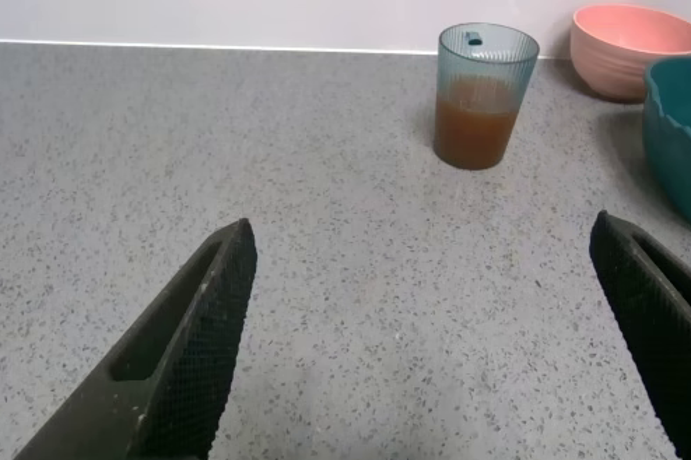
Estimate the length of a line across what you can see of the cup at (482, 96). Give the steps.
True size ≈ 7.5 cm
Opposite edges: (436, 92), (523, 100)
Apparent size = √((523 − 436)² + (100 − 92)²) = 87 px
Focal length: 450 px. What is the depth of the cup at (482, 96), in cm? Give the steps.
Depth = focal length × true size / apparent size = 450 × 7.5 / 87 = 38.8 cm
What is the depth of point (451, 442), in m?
0.25
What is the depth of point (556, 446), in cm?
25.1
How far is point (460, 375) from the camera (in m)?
0.28
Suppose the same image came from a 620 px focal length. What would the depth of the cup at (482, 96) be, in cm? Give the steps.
Depth = focal length × true size / apparent size = 620 × 7.5 / 87 = 53.4 cm
